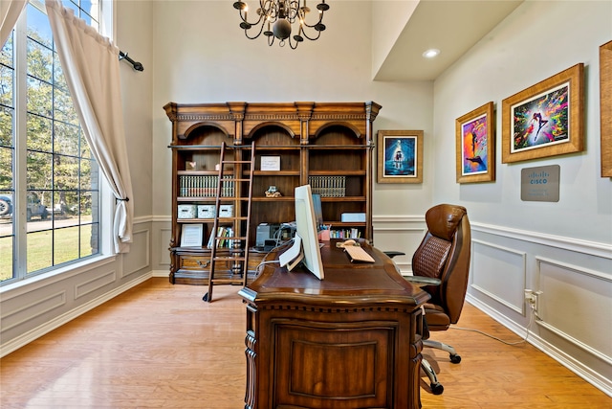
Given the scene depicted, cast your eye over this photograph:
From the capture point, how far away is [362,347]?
1.08m

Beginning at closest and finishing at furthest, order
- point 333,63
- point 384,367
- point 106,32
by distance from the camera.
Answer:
point 384,367
point 106,32
point 333,63

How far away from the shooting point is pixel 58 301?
241 centimetres

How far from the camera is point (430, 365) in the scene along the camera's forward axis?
6.18 feet

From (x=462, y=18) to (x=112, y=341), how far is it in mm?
3930

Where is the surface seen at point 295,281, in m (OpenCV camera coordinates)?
(-0.05, 0.35, 1.26)

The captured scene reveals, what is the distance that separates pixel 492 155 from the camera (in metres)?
2.59

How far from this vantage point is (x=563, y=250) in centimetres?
191

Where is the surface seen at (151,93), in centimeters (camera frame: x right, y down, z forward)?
(-213, -153, 381)

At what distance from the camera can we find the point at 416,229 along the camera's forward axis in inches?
152

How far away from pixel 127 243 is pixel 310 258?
9.16 feet

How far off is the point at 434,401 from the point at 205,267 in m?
2.88

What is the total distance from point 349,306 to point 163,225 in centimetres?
355

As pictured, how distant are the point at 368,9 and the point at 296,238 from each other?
3771mm

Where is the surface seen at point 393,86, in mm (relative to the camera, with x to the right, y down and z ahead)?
(1209, -1625, 3818)

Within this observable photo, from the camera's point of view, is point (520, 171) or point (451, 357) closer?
point (451, 357)

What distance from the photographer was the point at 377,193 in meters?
3.87

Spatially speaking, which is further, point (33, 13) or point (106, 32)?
point (106, 32)

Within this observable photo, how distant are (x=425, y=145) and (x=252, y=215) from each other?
2579 mm

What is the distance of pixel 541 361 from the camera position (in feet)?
6.35

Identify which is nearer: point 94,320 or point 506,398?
point 506,398

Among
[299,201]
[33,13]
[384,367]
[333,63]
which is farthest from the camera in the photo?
[333,63]

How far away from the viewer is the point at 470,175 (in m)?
2.90
